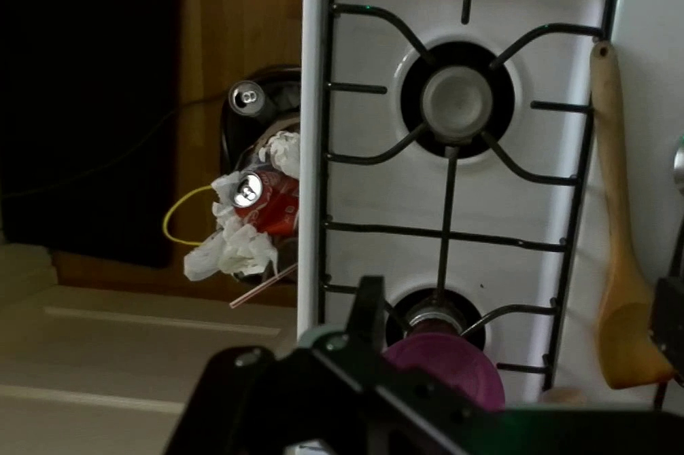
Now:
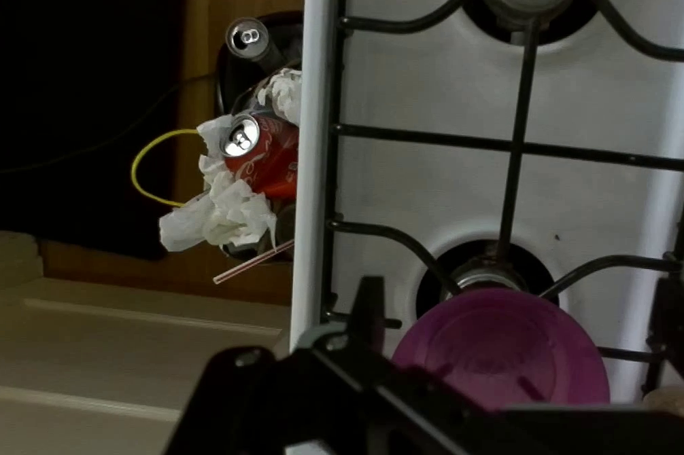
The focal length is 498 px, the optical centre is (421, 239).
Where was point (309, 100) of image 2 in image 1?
[305, 200]
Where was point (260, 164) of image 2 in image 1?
[263, 210]
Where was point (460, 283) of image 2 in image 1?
[414, 320]
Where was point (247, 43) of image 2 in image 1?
[246, 102]
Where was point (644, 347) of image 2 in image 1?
[542, 363]
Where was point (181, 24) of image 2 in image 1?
[178, 54]
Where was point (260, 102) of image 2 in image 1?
[261, 159]
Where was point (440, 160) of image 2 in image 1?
[398, 235]
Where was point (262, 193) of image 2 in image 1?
[265, 233]
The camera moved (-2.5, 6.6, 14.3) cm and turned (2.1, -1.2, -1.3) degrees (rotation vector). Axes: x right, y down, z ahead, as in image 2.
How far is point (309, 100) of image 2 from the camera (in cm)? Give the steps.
In image 1: (305, 200)
Lens distortion: small
Without the rotation = (305, 200) rotated by (-2.1, 1.2, 1.3) degrees = (317, 216)
Parallax in y = 216 - 100 = 116 px
Pixels from centre = 216 - 239 = -23 px
Depth = (focal length * move down - pixels from centre * move ahead) / parallax = (498 * 6.6 - (-23) * 14.3) / 116 = (3286.8 - (-328.9)) / 116 = 3615.7 / 116 = 31.2 cm
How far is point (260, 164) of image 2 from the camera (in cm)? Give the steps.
In image 1: (263, 210)
Lens distortion: small
Without the rotation = (263, 210) rotated by (-2.1, 1.2, 1.3) degrees = (275, 225)
Parallax in y = 225 - 164 = 61 px
Pixels from centre = 225 - 239 = -14 px
Depth = (focal length * move down - pixels from centre * move ahead) / parallax = (498 * 6.6 - (-14) * 14.3) / 61 = (3286.8 - (-200.2)) / 61 = 3487 / 61 = 57.2 cm
